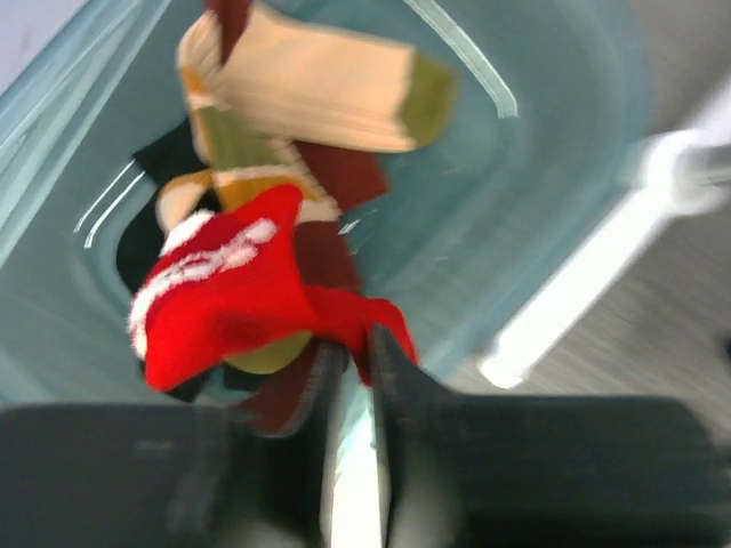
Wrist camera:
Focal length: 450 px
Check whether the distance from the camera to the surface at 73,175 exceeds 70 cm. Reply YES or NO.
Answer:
NO
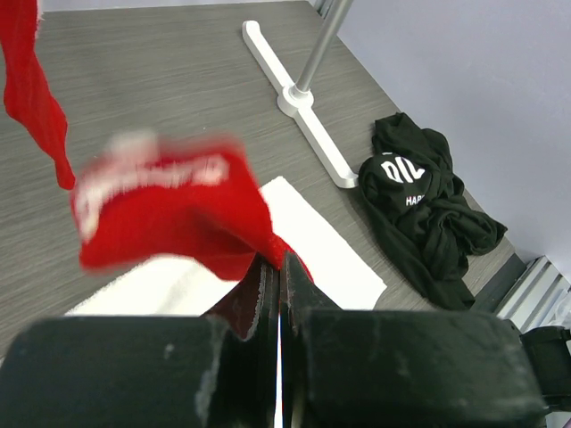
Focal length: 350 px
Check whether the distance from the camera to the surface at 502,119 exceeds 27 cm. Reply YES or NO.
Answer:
YES
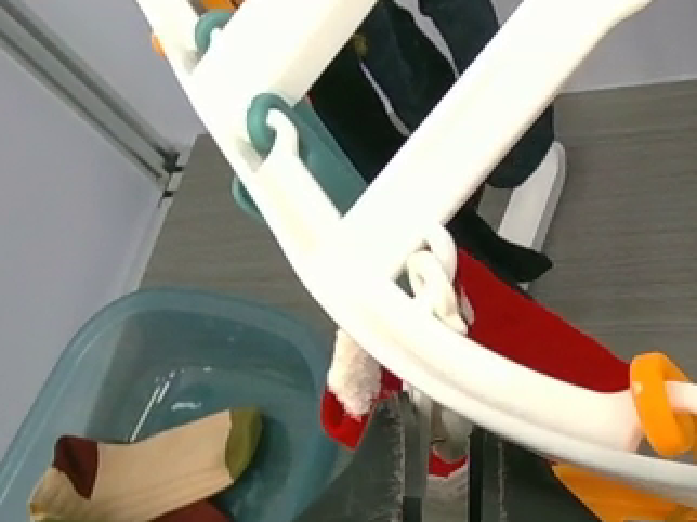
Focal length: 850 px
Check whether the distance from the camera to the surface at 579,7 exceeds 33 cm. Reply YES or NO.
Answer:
NO
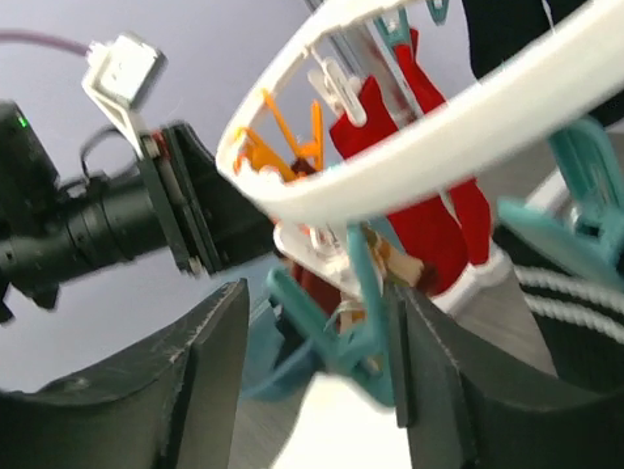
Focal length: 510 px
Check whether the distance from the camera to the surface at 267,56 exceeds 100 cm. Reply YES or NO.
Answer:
NO
